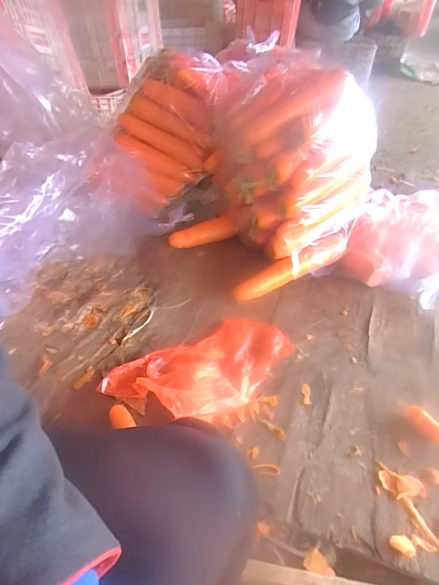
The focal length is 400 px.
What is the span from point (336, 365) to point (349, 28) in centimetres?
255.2

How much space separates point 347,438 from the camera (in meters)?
0.530

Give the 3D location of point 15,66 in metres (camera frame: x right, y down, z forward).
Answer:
(-0.406, -0.451, 0.788)

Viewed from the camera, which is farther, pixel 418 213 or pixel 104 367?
pixel 418 213

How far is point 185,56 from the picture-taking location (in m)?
0.737

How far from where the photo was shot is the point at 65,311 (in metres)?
0.657

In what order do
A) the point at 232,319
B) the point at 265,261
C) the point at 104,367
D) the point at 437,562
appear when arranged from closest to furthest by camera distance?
the point at 437,562, the point at 104,367, the point at 232,319, the point at 265,261

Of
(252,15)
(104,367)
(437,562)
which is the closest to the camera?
(437,562)

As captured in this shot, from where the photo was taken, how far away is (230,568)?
13.42 inches

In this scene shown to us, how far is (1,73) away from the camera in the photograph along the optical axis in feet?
2.321

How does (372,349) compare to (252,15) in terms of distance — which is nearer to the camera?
(372,349)

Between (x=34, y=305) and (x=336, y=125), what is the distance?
1.910ft

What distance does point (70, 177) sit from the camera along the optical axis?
0.661 metres

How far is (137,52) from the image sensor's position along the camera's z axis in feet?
4.733

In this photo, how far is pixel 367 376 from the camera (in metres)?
0.604

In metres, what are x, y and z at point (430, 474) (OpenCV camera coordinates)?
(0.263, 0.227, 0.493)

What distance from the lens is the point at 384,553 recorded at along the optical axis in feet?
1.412

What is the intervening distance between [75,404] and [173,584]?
27.4cm

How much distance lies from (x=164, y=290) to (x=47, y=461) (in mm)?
438

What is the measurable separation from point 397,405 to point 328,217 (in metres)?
0.329

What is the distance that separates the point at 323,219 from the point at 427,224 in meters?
0.206

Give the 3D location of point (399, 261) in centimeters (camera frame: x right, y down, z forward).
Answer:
(32.2, -5.6, 70.9)

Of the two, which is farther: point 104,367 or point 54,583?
point 104,367
